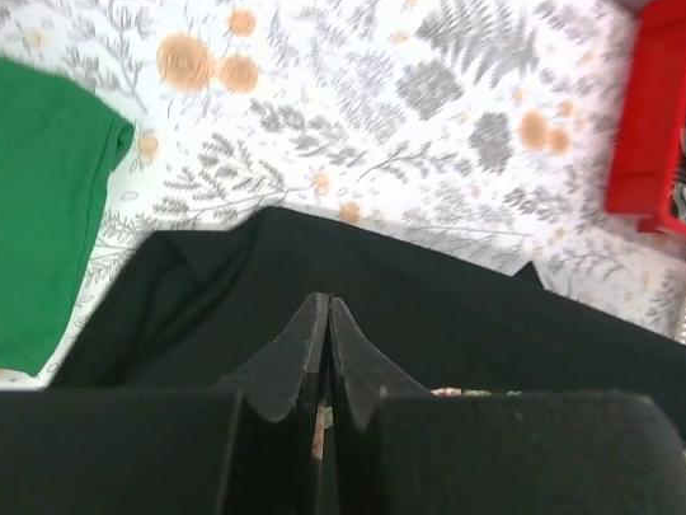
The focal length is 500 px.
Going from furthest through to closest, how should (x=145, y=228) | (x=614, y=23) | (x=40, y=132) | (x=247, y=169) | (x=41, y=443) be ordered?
(x=614, y=23) → (x=247, y=169) → (x=145, y=228) → (x=40, y=132) → (x=41, y=443)

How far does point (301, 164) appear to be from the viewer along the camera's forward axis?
1.320 ft

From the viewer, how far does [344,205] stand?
0.424 m

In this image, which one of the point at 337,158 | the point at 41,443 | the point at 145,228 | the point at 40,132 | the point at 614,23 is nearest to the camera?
the point at 41,443

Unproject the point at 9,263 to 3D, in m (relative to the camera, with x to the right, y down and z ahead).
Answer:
(-0.201, 0.004, 0.292)

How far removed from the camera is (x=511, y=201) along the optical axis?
0.517 meters

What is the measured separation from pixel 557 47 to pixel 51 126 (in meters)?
0.494

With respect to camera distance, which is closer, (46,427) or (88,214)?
(46,427)

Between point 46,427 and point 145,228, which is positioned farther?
point 145,228

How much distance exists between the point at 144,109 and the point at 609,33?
52.6 centimetres

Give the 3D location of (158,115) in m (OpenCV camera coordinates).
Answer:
(-0.131, -0.101, 0.347)

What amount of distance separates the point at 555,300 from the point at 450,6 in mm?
285

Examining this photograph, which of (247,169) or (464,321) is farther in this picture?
(464,321)

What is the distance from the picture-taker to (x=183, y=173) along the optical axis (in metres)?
0.359

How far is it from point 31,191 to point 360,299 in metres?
0.248

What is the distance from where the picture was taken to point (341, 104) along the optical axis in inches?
16.33

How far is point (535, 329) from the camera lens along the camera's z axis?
1.421 feet

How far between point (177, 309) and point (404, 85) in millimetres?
273

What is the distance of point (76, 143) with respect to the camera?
0.299 metres

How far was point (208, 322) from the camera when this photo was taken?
35.6 cm

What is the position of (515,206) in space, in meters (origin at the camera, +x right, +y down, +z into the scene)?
(0.178, -0.053, 0.520)

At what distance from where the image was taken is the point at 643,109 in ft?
1.831

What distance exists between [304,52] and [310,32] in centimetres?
1.8
